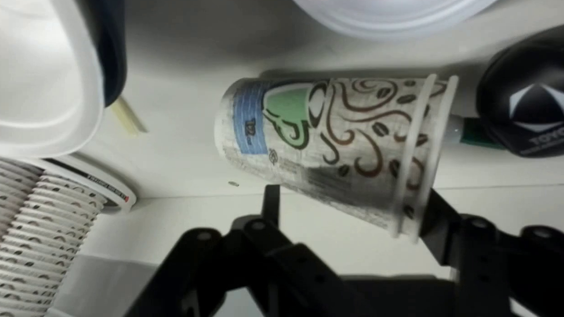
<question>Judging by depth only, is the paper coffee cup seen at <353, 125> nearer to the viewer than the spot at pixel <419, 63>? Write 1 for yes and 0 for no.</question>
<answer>1</answer>
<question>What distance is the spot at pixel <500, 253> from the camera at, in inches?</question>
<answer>around 3.8 in</answer>
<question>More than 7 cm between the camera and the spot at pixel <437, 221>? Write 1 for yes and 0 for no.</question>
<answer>1</answer>
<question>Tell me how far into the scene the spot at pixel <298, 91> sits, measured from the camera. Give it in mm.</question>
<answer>around 162 mm</answer>
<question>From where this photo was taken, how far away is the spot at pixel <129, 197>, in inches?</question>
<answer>around 20.3 in</answer>
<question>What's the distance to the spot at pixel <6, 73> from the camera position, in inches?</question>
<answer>around 6.4 in</answer>
